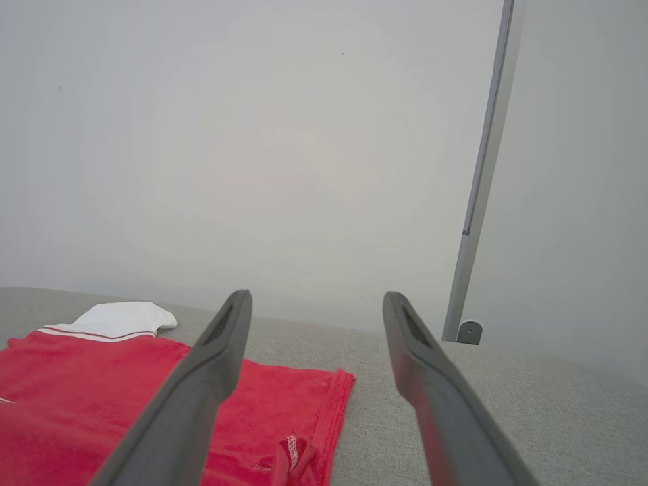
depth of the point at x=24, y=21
53.6 centimeters

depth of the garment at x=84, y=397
31.7 centimeters

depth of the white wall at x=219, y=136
56.9 centimeters

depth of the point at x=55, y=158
61.9 centimeters

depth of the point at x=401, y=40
48.4 centimeters

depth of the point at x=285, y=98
53.5 centimeters

